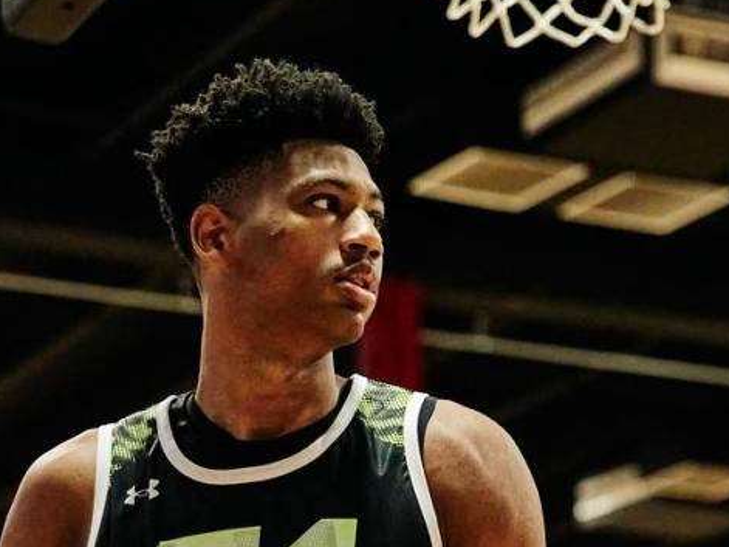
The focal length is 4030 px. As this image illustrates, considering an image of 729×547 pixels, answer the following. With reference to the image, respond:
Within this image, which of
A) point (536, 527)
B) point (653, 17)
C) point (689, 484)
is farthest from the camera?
point (689, 484)

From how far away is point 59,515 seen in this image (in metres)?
4.65

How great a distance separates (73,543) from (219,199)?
0.44m

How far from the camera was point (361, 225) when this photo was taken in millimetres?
4553

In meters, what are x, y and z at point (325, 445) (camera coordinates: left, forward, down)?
(0.04, 4.57, 0.19)

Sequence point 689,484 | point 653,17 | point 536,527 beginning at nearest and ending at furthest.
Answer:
point 536,527
point 653,17
point 689,484

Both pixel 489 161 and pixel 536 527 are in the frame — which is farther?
pixel 489 161

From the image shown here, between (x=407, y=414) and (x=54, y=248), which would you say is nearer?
(x=407, y=414)

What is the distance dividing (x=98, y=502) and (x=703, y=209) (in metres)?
9.96

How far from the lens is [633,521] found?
20.9 m

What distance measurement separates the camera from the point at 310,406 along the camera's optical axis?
15.2ft

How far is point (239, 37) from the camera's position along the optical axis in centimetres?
1298

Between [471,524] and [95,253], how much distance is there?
10.1m

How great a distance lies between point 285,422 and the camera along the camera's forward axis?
15.2 feet

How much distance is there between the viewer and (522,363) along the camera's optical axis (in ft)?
59.0

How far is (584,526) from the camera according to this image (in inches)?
858

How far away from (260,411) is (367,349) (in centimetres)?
969

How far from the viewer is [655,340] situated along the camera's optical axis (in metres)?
17.6

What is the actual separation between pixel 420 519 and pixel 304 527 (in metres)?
0.13

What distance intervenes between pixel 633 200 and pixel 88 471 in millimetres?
9702

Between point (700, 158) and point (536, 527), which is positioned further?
point (700, 158)

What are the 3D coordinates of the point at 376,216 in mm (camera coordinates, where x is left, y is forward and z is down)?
(-14, 4652, -66)

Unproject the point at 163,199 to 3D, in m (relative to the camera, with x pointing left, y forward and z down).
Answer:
(0.25, 4.92, -0.09)
